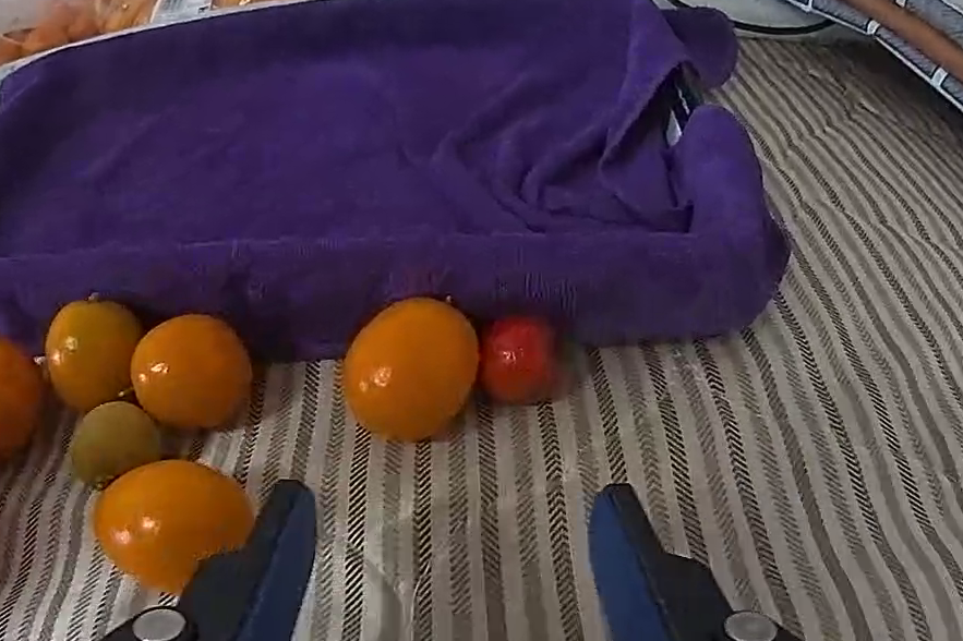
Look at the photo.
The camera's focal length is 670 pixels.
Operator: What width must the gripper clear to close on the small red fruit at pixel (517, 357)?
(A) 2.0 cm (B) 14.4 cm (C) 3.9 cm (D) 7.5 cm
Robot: A
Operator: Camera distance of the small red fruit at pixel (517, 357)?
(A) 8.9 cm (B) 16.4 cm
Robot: B
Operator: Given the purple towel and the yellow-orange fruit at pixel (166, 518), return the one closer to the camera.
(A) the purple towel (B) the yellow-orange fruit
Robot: B
